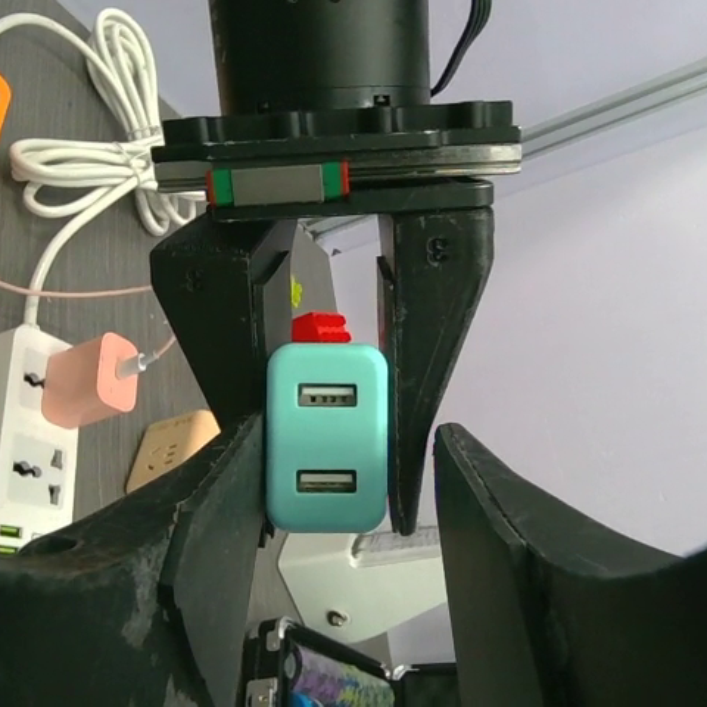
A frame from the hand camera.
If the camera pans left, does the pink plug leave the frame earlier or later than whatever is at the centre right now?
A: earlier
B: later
B
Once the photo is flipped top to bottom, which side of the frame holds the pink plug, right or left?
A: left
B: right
A
